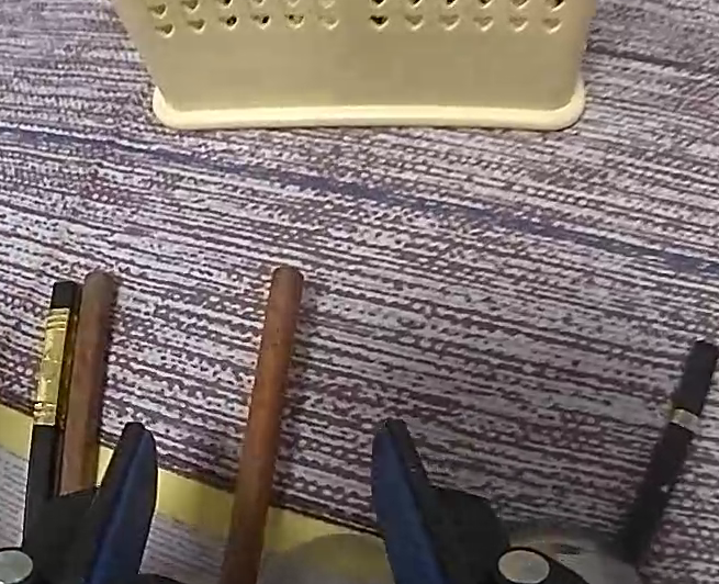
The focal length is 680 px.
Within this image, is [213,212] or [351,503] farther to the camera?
[213,212]

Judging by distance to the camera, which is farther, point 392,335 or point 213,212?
point 213,212

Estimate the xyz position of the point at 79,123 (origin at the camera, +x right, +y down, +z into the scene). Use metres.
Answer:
(-0.092, -0.056, 0.205)

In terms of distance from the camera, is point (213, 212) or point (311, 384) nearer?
point (311, 384)

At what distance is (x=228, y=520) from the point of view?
143 millimetres

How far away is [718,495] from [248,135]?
0.534ft

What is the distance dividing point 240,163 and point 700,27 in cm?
17.2

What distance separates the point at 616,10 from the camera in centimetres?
21.6

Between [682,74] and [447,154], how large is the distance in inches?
3.52

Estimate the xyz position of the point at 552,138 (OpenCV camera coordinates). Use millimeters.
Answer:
(57, -44, 189)

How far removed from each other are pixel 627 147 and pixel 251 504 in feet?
0.470

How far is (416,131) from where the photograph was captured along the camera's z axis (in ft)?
0.637

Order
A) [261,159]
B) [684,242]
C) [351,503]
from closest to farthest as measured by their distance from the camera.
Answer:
[351,503], [684,242], [261,159]

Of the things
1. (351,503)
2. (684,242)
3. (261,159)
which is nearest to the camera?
(351,503)

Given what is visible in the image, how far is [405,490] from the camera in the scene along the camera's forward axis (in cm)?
10.2

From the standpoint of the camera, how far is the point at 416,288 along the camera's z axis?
0.556ft

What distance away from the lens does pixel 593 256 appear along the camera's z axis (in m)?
0.170

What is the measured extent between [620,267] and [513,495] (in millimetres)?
66

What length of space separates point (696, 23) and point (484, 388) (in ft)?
0.535

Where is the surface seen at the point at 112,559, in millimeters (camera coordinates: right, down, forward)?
(-32, 37, 82)

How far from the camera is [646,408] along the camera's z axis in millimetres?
150

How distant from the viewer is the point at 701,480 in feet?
0.460

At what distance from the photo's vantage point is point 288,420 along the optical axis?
0.155 metres
